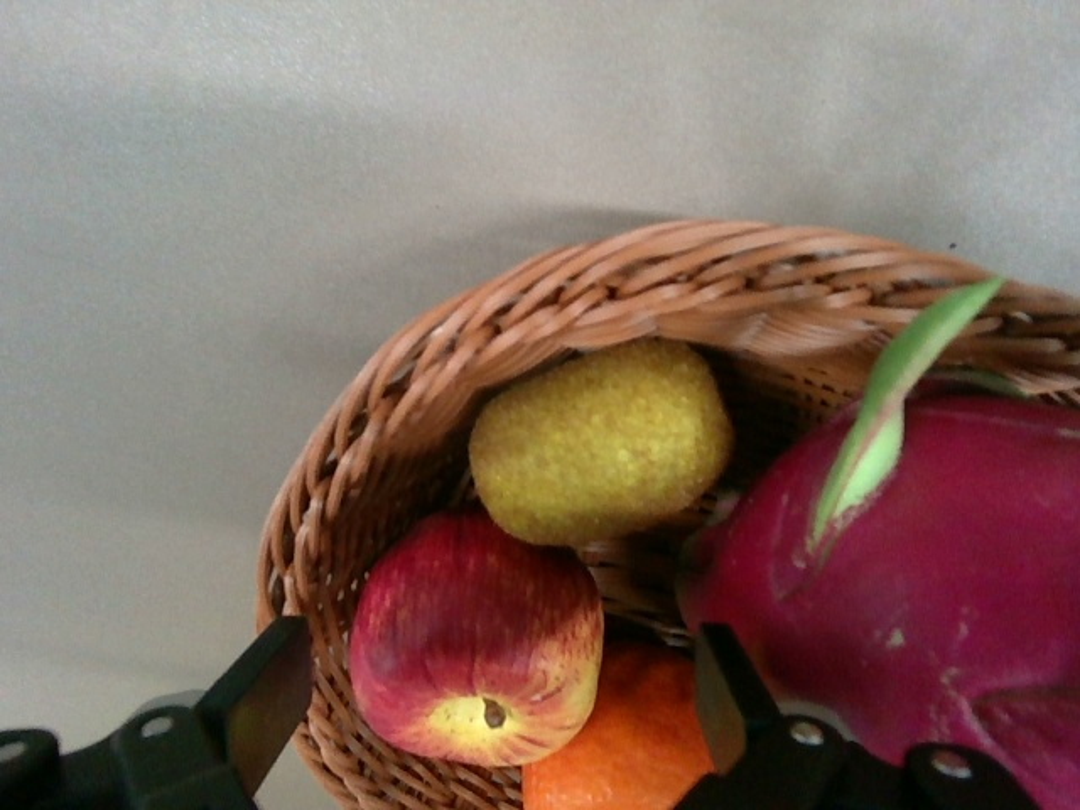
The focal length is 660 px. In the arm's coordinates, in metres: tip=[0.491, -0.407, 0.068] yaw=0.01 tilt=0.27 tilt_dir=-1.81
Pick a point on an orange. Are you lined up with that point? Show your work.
Orange: pixel (633, 755)
Going straight down, the gripper lands at: (504, 659)
Gap right in the image ≈ 0.035 m
Gap up in the image ≈ -0.040 m
Image right, in the arm's axes = (cos(yaw), sin(yaw)) = (cos(0.01), sin(0.01)) = (1.000, 0.010)
Image up, in the arm's axes = (-sin(yaw), cos(yaw)) = (-0.010, 1.000)
Move = gap right * image right + gap up * image up = 0.035 * (1.000, 0.010) + (-0.040) * (-0.010, 1.000) = (0.035, -0.040) m
New position = tip + move = (0.491, -0.407) + (0.035, -0.040) = (0.526, -0.447) m
Distance to move = sqrt(0.035^2 + (-0.040)^2) = 0.053 m
Lined up (within 0.02 m)? 0.053 >= 0.02, so no
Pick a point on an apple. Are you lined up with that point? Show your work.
Apple: pixel (476, 638)
Going straight down, the gripper lands at: (504, 659)
Gap right in the image ≈ -0.006 m
Gap up in the image ≈ 0.008 m
Image right, in the arm's axes = (cos(yaw), sin(yaw)) = (cos(0.01), sin(0.01)) = (1.000, 0.010)
Image up, in the arm's axes = (-sin(yaw), cos(yaw)) = (-0.010, 1.000)
Move = gap right * image right + gap up * image up = -0.006 * (1.000, 0.010) + 0.008 * (-0.010, 1.000) = (-0.006, 0.008) m
New position = tip + move = (0.491, -0.407) + (-0.006, 0.008) = (0.485, -0.399) m
Distance to move = sqrt((-0.006)^2 + 0.008^2) = 0.010 m
Lined up (within 0.02 m)? 0.010 < 0.02, so yes
